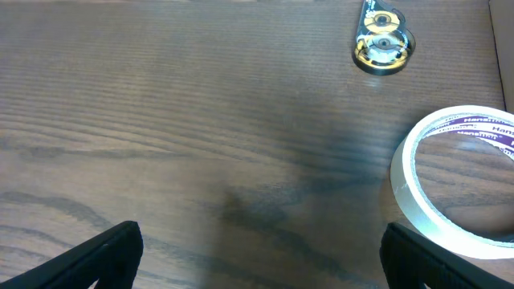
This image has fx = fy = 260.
lateral move to align with the black-and-yellow correction tape dispenser located at x=384, y=39: right: 10 cm
the white tape roll located at x=484, y=123 offset from gripper (L/R): right: 15 cm
forward distance from the fingertips along the approach axis to the white tape roll located at x=484, y=123: 9 cm
gripper advance to level with the black-and-yellow correction tape dispenser located at x=384, y=39: 16 cm
required vertical gripper shift to the white tape roll located at x=484, y=123, wrist frame: up: 1 cm
